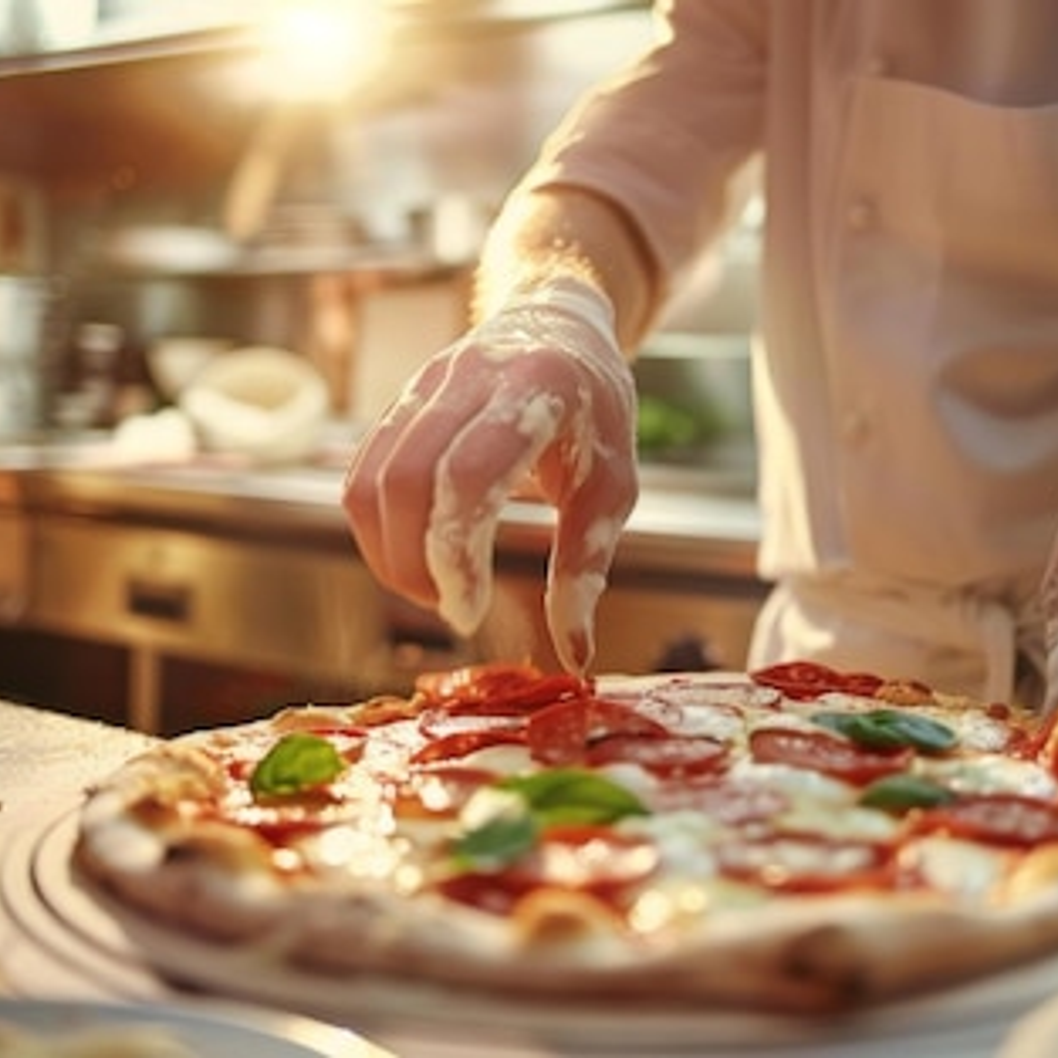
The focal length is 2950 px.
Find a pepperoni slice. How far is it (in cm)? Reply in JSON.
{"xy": [826, 755], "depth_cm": 99.8}
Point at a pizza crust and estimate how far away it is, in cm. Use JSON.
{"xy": [613, 954], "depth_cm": 77.0}
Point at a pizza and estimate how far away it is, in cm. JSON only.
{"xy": [650, 836], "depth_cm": 88.8}
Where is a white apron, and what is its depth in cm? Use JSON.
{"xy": [1015, 417], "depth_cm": 131.4}
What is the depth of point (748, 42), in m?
1.438
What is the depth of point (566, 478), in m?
1.164
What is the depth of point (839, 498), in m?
1.350
